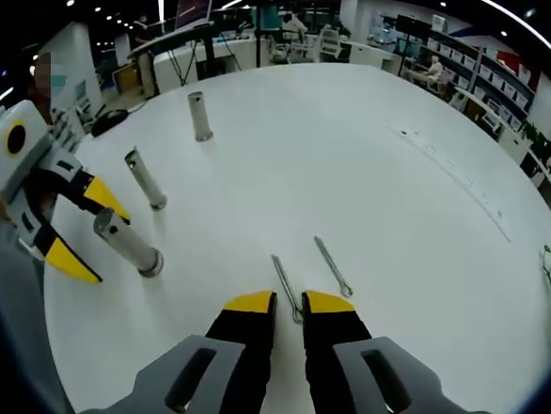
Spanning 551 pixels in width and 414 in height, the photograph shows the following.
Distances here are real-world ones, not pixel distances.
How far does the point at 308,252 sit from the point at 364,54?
3499 mm

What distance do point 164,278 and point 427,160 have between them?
0.34m

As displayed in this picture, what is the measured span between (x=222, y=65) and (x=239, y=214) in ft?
7.06

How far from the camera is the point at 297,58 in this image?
1.77 meters

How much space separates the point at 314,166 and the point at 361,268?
117 millimetres

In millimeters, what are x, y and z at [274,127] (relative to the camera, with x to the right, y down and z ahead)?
(-2, -109, 258)

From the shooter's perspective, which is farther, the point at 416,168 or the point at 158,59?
the point at 158,59

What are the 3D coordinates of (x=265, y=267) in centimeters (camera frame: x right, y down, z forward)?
(-0.7, 4.3, 13.9)

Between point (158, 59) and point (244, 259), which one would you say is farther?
point (158, 59)

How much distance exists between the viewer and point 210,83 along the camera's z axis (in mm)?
424

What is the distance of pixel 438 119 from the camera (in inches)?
13.52

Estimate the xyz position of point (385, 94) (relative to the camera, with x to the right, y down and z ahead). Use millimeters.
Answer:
(282, -292, 401)

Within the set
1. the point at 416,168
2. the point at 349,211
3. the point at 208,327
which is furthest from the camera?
the point at 416,168

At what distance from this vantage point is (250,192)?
0.18 meters

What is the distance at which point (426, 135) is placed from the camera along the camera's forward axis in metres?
0.28

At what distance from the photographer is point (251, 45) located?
4.836 ft

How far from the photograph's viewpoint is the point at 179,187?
189 millimetres

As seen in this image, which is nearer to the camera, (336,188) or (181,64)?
(336,188)

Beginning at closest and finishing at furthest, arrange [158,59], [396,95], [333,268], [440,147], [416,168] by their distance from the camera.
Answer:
[333,268]
[416,168]
[440,147]
[396,95]
[158,59]

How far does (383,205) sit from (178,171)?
8.66 inches

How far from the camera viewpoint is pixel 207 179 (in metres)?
0.20

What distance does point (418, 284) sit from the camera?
0.400ft

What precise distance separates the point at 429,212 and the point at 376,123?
18.4cm
